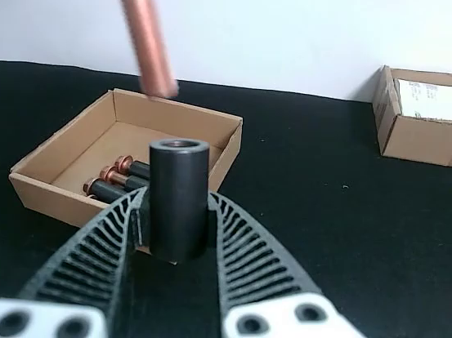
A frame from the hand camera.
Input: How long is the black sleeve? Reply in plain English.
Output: My estimate is 4.2 centimeters.
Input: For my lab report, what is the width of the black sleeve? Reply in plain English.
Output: Just about 1.9 centimeters.
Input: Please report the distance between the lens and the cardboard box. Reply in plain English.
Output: 36.9 centimeters.
